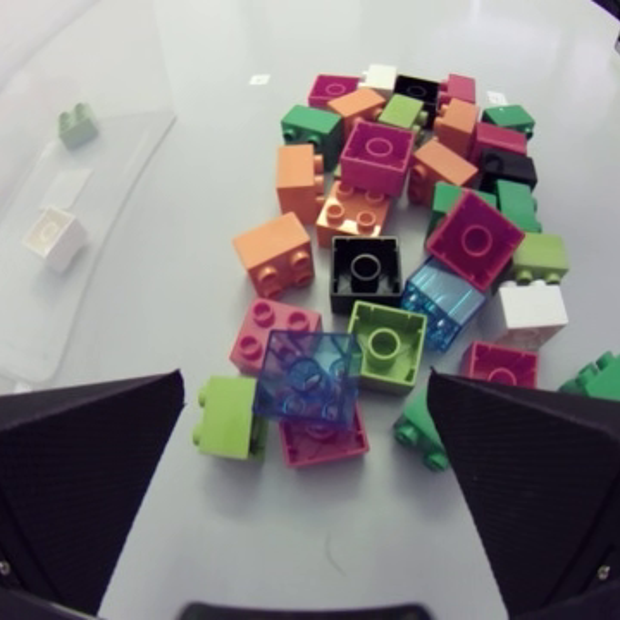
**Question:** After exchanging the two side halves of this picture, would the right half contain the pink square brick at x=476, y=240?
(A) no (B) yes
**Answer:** (A)

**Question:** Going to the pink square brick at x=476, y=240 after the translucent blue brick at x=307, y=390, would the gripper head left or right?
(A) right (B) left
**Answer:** (A)

